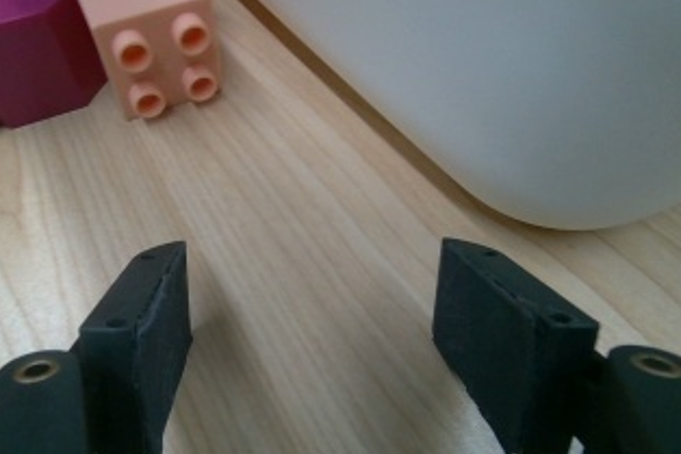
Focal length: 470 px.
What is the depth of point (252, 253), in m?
0.12
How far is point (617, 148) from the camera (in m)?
0.09
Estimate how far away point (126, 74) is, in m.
0.13
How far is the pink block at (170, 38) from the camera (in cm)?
12.2
